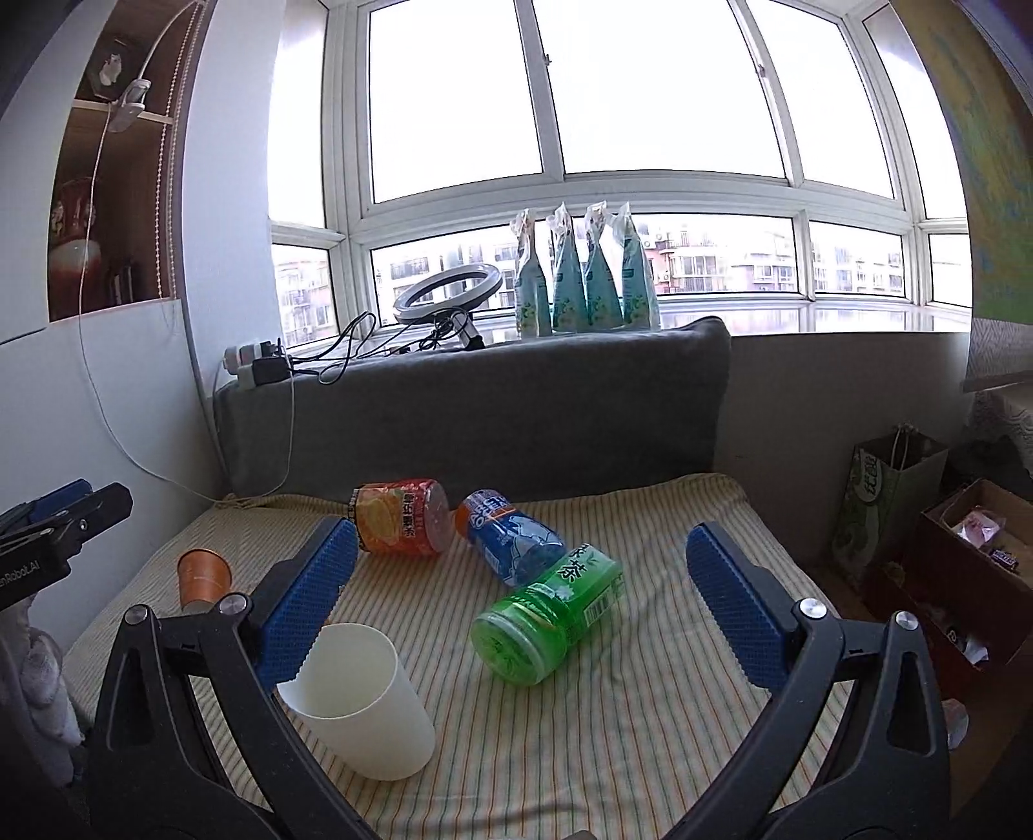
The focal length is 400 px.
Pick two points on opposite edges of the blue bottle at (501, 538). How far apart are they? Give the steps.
Physical span ~ 5.7 cm
Endpoints: (482, 556), (528, 515)
Apparent span = sqrt((528 - 482)**2 + (556 - 515)**2) = 62 px
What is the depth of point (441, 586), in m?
0.358
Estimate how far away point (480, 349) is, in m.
0.536
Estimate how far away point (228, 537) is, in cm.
44.6
